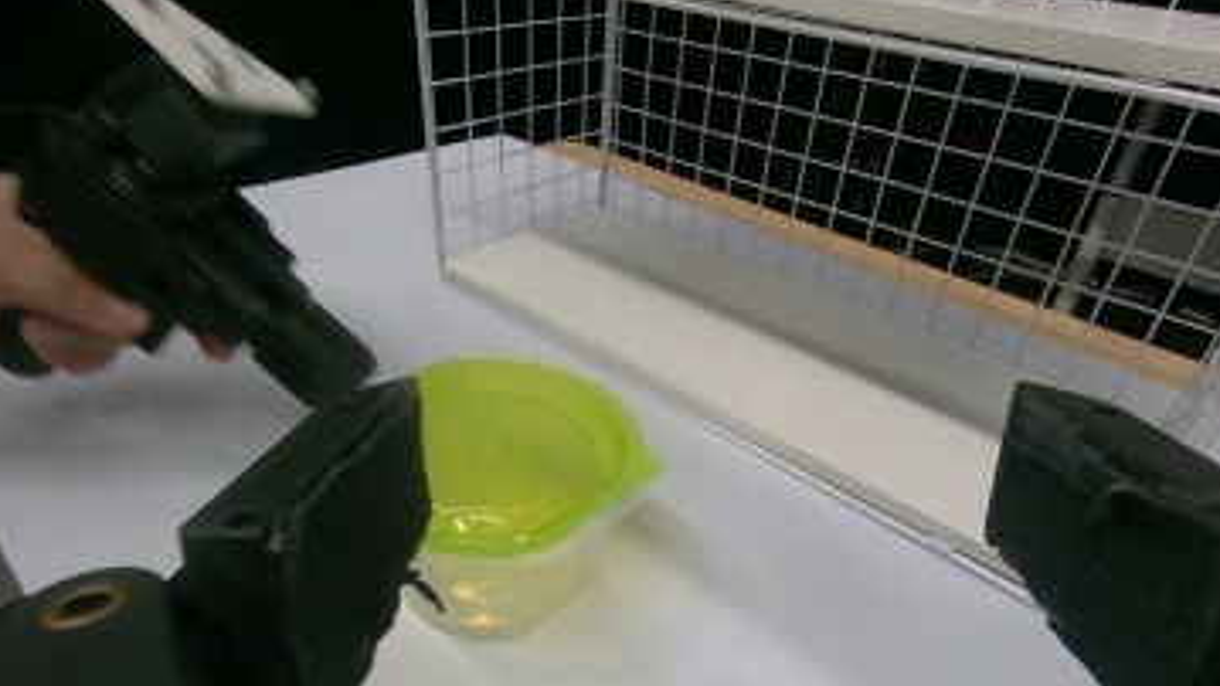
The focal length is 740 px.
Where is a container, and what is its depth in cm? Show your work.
Pixel: (542, 463)
Edge pixels: (529, 629), (541, 364)
Size in pixels = sqrt((541 - 529)**2 + (629 - 364)**2) = 265 px
True size ~ 9.9 cm
Depth = focal length * true size / size in pixels = 740 * 9.9 / 265 = 27.6 cm
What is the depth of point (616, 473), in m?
0.246
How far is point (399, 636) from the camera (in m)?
0.260
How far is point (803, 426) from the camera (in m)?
0.356
